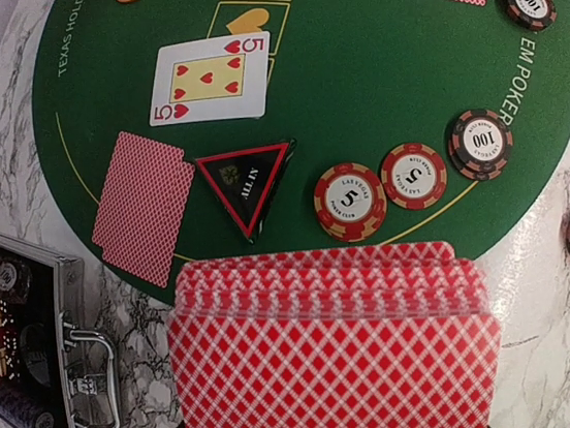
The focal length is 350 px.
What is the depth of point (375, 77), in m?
0.20
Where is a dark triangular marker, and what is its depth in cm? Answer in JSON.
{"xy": [243, 178], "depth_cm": 20.4}
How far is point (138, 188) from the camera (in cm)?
22.2
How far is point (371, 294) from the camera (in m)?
0.06
